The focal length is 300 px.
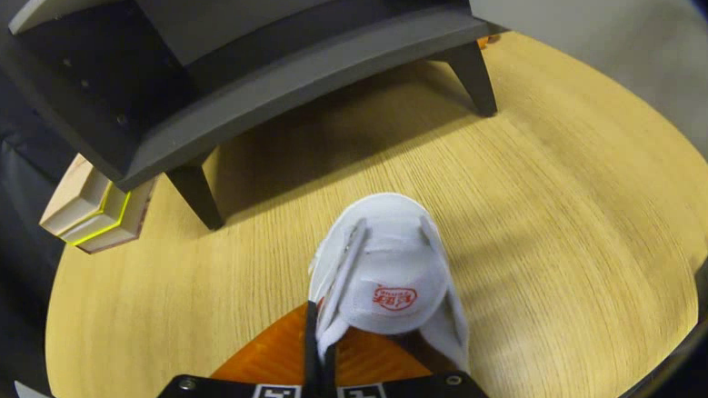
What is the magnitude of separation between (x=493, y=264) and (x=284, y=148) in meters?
0.267

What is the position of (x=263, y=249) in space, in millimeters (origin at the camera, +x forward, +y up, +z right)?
(259, -54, -82)

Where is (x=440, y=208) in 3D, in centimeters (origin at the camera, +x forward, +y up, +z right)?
(23.6, -0.9, 7.1)

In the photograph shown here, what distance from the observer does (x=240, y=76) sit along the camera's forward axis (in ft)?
0.825

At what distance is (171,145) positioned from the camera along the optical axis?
0.202 m

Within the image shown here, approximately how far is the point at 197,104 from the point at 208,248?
16.6 centimetres

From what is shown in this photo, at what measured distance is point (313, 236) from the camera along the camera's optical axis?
25.3 cm

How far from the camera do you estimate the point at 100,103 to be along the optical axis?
0.608ft

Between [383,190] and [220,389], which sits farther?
[383,190]

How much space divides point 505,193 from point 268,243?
213 millimetres

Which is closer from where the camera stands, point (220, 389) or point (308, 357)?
point (220, 389)

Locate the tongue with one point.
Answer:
(388,273)

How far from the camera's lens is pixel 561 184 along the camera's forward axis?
21.1 cm

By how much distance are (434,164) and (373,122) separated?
0.102m

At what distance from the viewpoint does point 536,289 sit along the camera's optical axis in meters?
0.172

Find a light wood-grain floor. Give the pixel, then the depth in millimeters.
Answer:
(550,210), 202 millimeters

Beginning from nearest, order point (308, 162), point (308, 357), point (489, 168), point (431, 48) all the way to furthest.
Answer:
point (308, 357)
point (431, 48)
point (489, 168)
point (308, 162)

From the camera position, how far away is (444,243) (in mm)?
216

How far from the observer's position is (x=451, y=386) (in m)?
0.071
